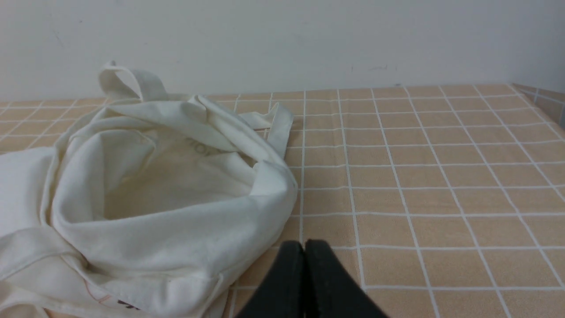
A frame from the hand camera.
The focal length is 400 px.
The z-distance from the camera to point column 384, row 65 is 59.1 centimetres.
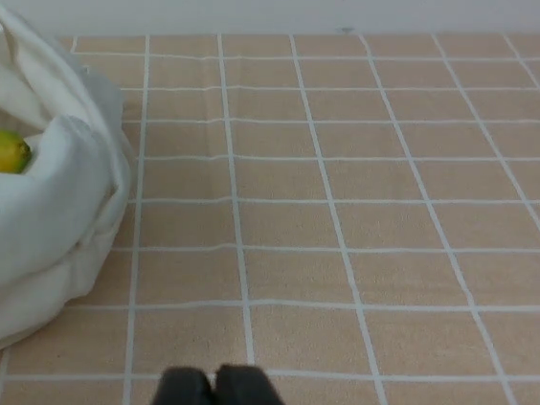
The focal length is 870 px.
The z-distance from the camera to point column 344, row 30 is 63.0 centimetres.
